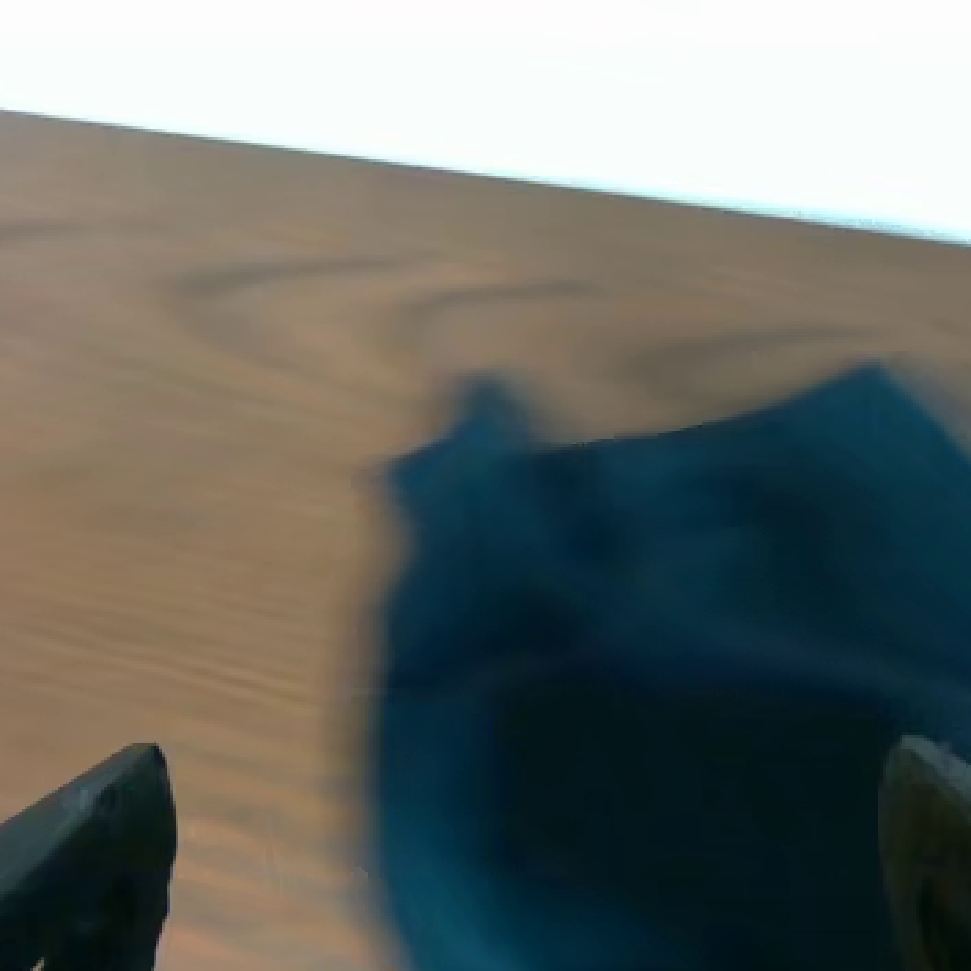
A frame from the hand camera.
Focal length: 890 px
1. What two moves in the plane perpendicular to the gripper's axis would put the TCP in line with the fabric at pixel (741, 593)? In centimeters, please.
right 8.1 centimeters, down 10.0 centimeters
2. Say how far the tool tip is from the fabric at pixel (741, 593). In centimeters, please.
roughly 24.7 centimeters
